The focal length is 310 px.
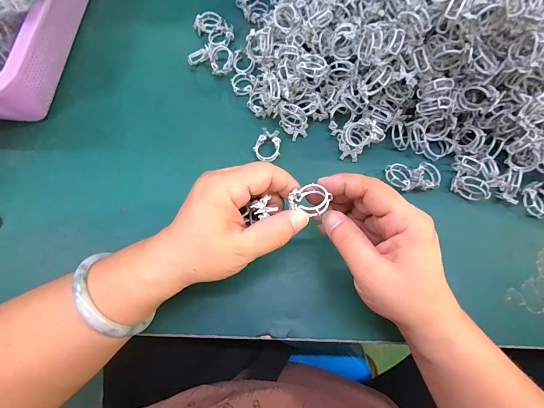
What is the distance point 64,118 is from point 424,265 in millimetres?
370

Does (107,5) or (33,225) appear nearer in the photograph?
(33,225)

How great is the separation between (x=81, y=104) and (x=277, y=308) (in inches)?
11.65

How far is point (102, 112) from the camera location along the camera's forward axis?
329mm

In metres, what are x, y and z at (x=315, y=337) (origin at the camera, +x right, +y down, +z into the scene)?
(0.038, 0.114, 0.263)

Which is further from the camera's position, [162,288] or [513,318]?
[513,318]

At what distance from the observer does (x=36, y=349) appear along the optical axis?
20.6 cm

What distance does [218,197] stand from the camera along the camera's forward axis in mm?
204

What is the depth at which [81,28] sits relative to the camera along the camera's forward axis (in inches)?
14.61

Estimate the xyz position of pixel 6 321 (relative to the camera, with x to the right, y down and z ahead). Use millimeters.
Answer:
(-183, 81, 215)

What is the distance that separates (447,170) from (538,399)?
191 mm

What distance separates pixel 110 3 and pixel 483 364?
1.730 feet

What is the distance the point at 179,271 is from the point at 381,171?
21.5cm

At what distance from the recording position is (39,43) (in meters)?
0.279

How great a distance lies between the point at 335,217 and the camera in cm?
22.1

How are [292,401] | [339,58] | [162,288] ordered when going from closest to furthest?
[162,288], [292,401], [339,58]

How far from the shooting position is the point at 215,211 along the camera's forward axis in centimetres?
20.3

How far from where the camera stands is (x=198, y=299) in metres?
0.274

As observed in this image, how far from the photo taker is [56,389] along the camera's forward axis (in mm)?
220

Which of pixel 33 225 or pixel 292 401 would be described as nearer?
pixel 292 401

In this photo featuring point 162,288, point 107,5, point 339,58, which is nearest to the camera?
point 162,288

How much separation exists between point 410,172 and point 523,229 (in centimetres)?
11.7

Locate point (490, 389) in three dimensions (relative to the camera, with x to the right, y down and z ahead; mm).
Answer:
(139, 118, 194)
